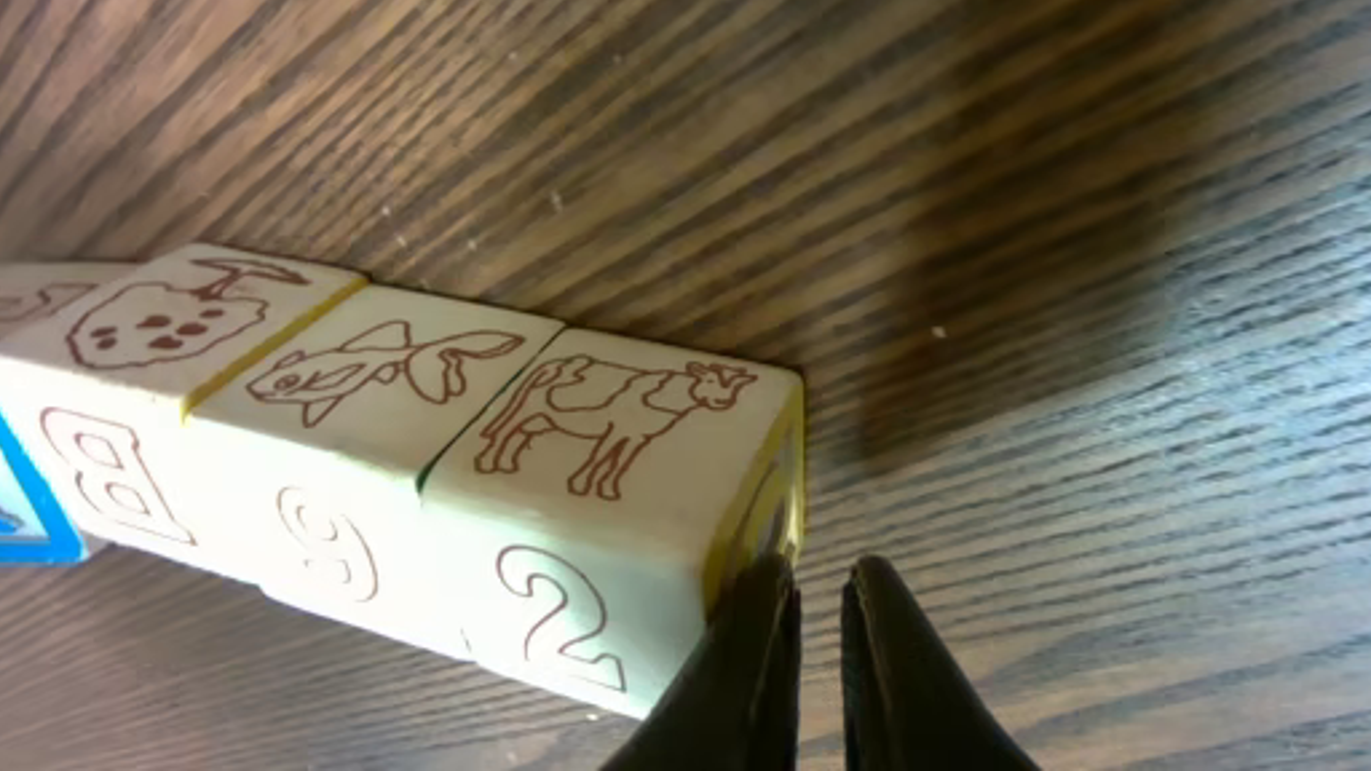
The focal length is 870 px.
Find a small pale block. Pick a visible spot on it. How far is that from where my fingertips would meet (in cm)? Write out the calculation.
Where the fingertips would meet: pixel (812, 604), depth ~ 9.5 cm
Small pale block: pixel (617, 485), depth ~ 8.5 cm
Forward = object depth - fingertip depth = 8.5 - 9.5 = -1.0 cm
Right of the fingertips ~ -1.9 cm
Down from the fingertips ~ -1.5 cm
Total distance = sqrt(forward**2 + right**2 + down**2) = sqrt((-1.0)**2 + (-1.9)**2 + (-1.5)**2) = 2.6 cm
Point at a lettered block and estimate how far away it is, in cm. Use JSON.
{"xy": [100, 378], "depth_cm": 9.4}
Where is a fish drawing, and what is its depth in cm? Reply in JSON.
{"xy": [319, 378], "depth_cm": 9.7}
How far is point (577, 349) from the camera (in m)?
0.103
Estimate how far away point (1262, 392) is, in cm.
8.5
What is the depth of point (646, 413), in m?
0.094
